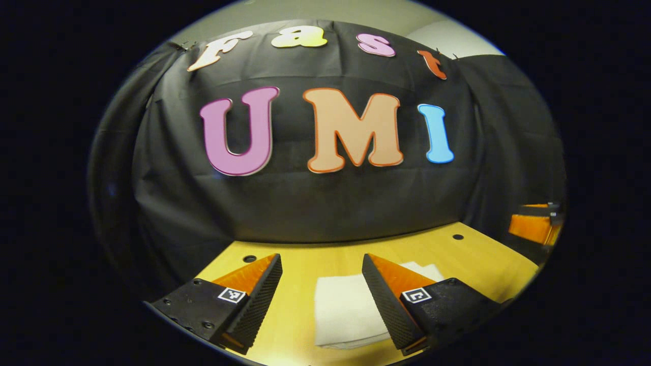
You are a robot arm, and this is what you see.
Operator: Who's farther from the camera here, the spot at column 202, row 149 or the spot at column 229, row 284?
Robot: the spot at column 202, row 149
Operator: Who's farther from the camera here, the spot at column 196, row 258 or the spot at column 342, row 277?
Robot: the spot at column 196, row 258
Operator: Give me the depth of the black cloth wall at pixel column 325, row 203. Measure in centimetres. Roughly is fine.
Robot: Close to 52 cm.
